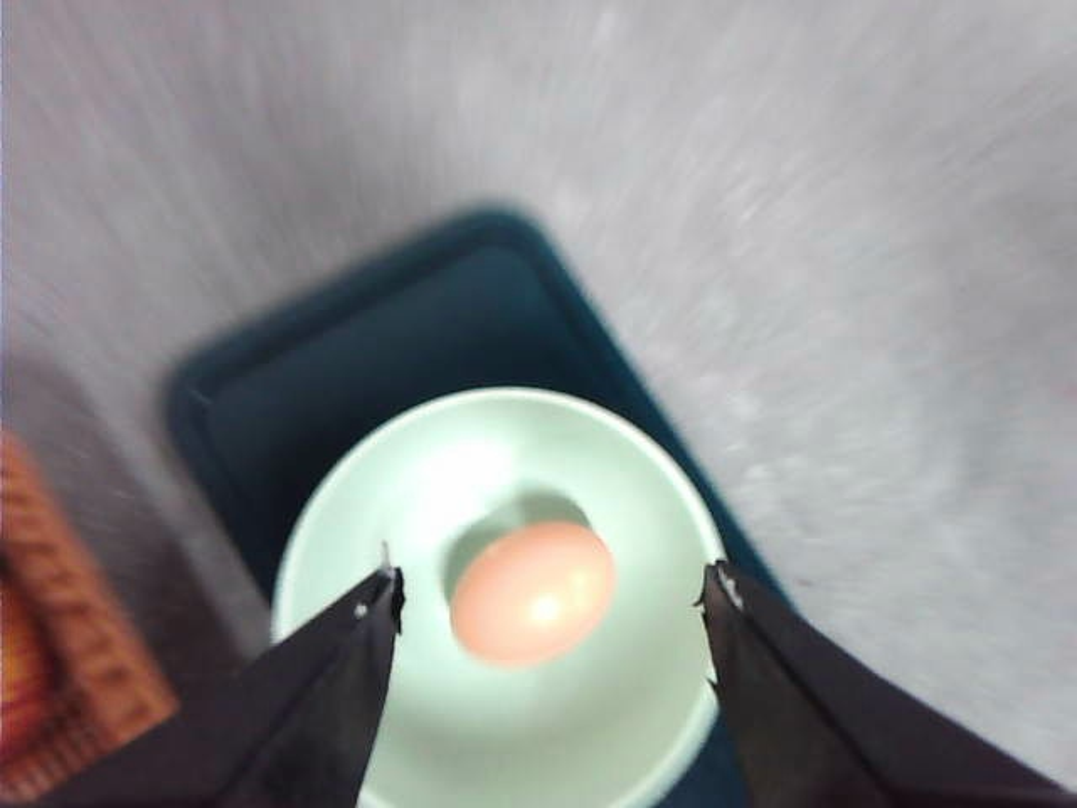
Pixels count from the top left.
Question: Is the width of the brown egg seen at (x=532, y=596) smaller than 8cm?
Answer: yep

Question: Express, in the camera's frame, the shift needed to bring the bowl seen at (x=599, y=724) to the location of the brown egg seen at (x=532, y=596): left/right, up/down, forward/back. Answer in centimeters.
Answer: 2cm to the left, 4cm up and 0cm forward

